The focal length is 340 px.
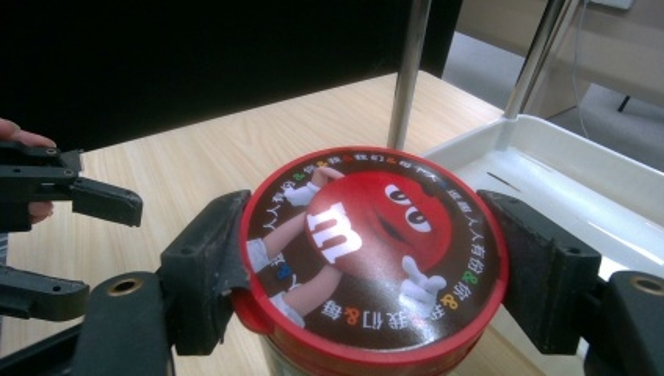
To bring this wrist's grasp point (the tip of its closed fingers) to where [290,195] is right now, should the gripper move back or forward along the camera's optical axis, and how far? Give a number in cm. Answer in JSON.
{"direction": "back", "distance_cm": 2.4}

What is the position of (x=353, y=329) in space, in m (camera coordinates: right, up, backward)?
(0.004, -0.027, -0.066)

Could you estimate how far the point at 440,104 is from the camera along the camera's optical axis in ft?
1.69

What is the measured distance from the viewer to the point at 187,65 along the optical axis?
2.610 ft

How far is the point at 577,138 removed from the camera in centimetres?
30.9

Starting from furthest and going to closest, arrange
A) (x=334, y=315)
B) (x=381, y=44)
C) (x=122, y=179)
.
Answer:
(x=381, y=44) > (x=122, y=179) > (x=334, y=315)

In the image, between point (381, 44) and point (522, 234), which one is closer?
point (522, 234)

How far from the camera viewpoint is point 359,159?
0.10 m

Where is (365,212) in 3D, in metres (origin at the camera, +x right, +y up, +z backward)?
(0.009, -0.006, -0.085)

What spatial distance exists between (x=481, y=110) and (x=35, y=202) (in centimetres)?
51.9

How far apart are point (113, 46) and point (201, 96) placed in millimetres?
219

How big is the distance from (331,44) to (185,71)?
47.6 cm

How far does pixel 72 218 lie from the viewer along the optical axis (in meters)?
0.32

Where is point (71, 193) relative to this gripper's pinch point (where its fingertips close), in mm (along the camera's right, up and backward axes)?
(-167, 3, -93)

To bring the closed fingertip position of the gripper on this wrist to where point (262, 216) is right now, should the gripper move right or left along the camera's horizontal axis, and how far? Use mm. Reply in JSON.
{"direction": "left", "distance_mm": 26}

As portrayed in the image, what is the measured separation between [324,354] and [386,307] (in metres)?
0.01

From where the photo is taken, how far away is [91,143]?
2.462 ft

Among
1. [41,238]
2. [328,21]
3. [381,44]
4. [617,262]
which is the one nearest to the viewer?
[617,262]

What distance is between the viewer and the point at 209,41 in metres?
0.80

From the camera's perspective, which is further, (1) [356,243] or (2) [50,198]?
(2) [50,198]

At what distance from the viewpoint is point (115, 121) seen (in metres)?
0.76

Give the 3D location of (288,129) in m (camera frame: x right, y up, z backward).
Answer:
(-0.056, 0.077, -0.449)

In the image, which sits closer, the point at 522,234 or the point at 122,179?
the point at 522,234

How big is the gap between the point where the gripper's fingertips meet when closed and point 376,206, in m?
0.03

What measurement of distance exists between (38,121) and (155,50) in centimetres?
26.6

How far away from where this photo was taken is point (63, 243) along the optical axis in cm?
29.7

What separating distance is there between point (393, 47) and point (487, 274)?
141.0cm
